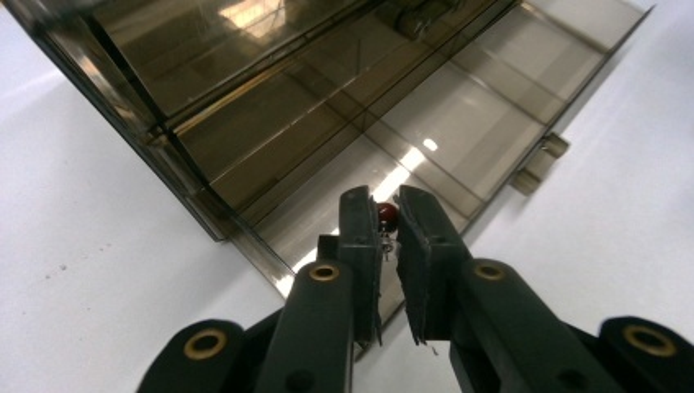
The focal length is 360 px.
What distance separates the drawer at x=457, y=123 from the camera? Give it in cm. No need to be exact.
18 centimeters
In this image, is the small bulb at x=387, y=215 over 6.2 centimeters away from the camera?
yep
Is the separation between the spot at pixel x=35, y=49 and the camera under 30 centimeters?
yep
